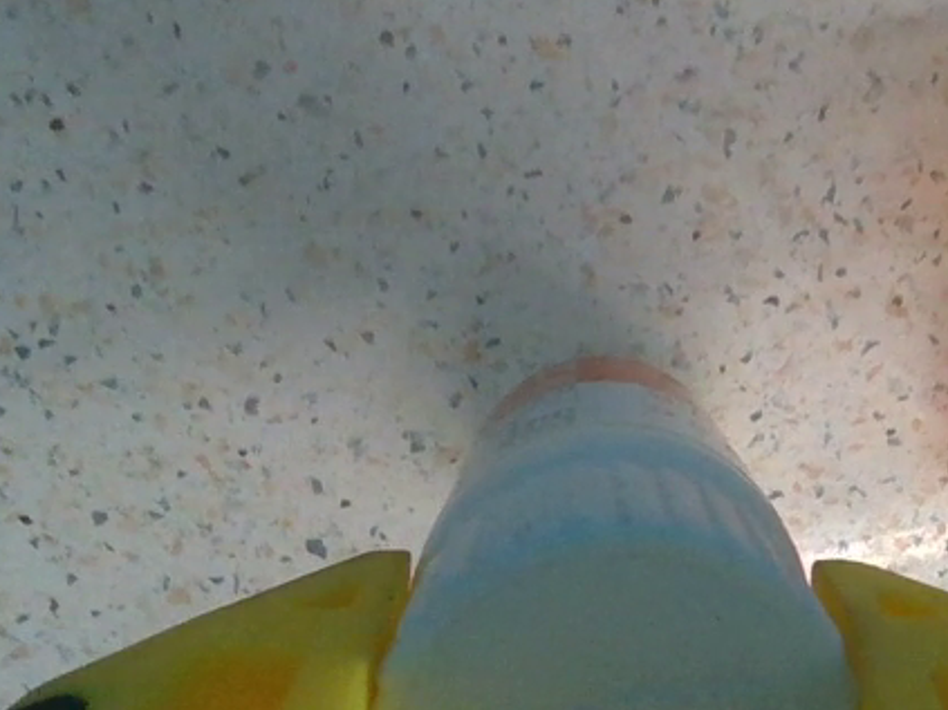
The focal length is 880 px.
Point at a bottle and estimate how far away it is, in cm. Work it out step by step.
Pixel: (615, 657)
Opposite edges: (411, 594), (812, 594)
Size in the image = 812 - 411 = 401 px
Real size: about 3.3 cm
Distance = focal length * real size / size in the image = 880 * 3.3 / 401 = 7.2 cm
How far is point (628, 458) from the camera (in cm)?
8.3
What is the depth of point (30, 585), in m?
0.157
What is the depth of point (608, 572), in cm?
6.9
